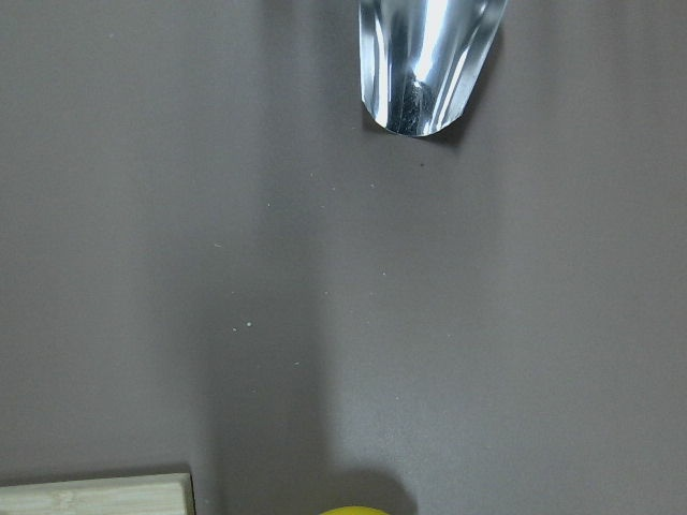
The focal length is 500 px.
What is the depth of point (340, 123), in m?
0.356
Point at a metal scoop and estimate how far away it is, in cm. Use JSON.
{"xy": [423, 47], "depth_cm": 33.8}
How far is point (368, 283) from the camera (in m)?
0.354
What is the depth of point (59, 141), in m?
0.369
